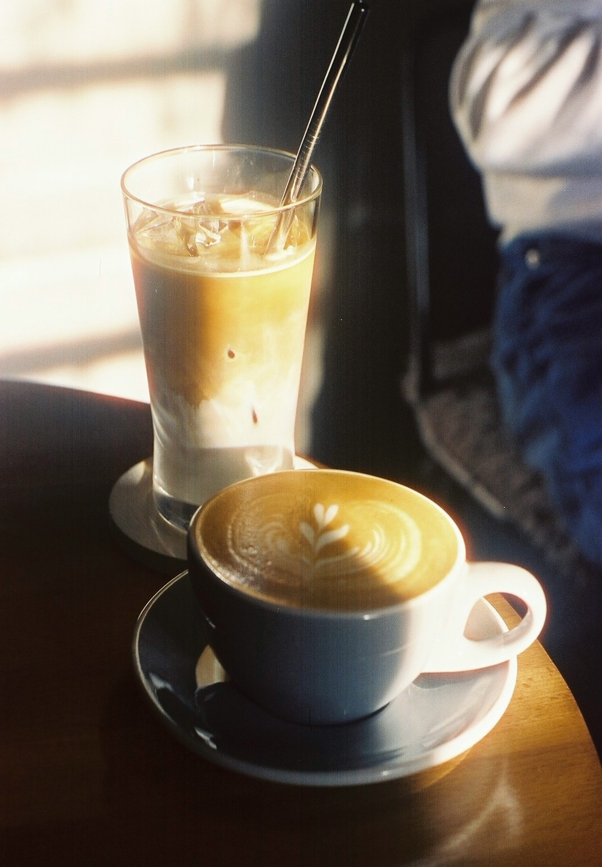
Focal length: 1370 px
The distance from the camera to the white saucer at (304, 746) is 18.5 inches.
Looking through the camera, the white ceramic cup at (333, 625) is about 17.7 inches away.
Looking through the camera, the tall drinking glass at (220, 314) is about 22.7 inches away.
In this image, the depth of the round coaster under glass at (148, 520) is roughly 24.2 inches.
